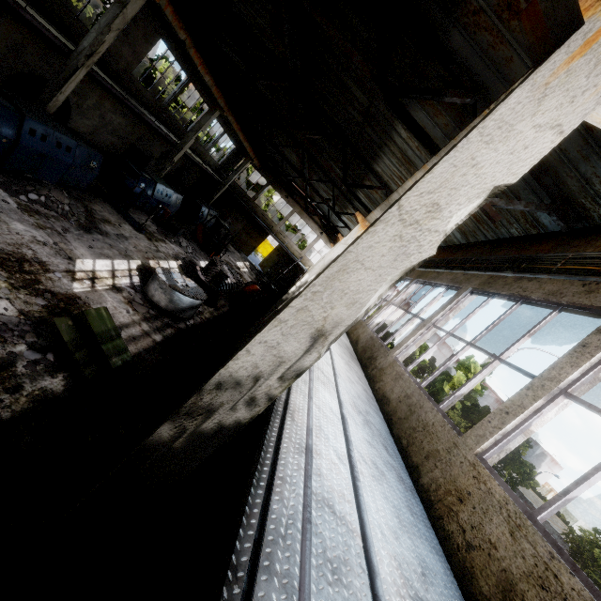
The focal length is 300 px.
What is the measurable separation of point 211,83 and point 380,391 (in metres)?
19.7

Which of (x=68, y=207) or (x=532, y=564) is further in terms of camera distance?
(x=68, y=207)

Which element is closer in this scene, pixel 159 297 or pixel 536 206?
pixel 536 206

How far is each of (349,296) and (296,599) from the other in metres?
1.70

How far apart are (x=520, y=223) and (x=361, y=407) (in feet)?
20.3

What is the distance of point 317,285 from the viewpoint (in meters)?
2.26

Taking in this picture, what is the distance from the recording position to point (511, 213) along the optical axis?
743 cm

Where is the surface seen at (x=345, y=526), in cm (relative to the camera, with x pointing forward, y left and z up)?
(213, -32, -160)

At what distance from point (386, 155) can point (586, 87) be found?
9424mm

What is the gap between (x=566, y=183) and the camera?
18.2 feet

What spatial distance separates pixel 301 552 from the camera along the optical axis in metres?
1.03

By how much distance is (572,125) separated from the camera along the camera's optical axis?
80.5 inches

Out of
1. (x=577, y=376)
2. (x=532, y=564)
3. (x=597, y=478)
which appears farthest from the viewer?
(x=577, y=376)

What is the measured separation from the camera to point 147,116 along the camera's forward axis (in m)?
16.8

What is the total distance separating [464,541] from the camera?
3.13 metres

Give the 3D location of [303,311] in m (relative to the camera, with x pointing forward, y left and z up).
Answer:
(2.29, -0.03, -0.08)

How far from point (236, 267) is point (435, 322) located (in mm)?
20920

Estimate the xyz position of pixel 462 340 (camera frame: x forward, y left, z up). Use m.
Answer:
(6.16, -3.32, -0.82)

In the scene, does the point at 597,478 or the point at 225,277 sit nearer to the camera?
the point at 597,478

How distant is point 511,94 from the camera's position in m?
2.04

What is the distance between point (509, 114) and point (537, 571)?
3.63 m

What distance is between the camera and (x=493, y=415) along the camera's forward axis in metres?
4.08

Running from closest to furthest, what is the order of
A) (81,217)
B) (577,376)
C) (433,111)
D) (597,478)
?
(597,478) < (577,376) < (433,111) < (81,217)
